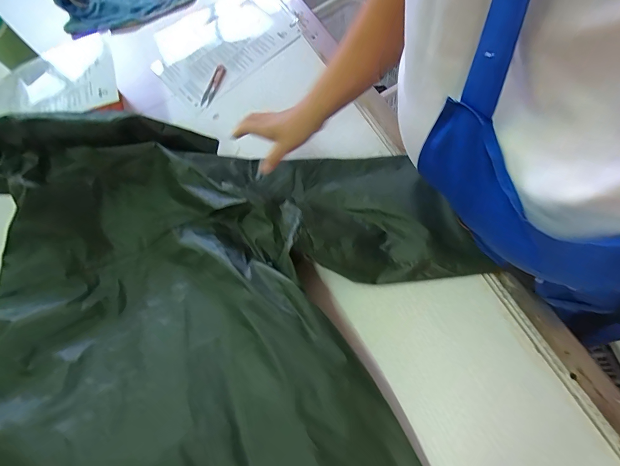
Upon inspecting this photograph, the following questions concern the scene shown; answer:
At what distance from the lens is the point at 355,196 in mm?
529

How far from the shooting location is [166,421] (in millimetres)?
406

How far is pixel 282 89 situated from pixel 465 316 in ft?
2.004

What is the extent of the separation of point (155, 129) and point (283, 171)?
22.5 cm

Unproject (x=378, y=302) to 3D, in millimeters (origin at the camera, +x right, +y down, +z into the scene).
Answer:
(98, 101, 491)

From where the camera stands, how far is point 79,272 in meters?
0.525

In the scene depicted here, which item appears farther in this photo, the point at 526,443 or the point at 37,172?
the point at 37,172

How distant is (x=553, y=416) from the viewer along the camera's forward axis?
0.398m

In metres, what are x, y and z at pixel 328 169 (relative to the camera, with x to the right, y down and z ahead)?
(0.032, -0.106, 0.571)

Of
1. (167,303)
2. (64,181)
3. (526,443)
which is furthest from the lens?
(64,181)

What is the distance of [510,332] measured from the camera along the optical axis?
0.444 m

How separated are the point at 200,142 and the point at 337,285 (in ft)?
1.156

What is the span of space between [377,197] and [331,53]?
0.427m

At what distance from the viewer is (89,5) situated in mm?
1119

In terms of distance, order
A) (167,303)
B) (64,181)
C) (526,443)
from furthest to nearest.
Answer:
(64,181)
(167,303)
(526,443)

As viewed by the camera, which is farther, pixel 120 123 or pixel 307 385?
pixel 120 123

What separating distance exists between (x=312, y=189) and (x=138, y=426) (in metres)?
0.397

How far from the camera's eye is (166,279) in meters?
0.509

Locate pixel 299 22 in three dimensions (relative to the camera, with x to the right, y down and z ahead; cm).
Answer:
(-2.4, -49.3, 79.9)

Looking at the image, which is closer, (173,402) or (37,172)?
(173,402)

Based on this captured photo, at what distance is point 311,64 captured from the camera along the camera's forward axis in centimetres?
80.3

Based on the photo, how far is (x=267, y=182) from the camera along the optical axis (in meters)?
0.577

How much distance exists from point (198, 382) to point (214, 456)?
0.081 m
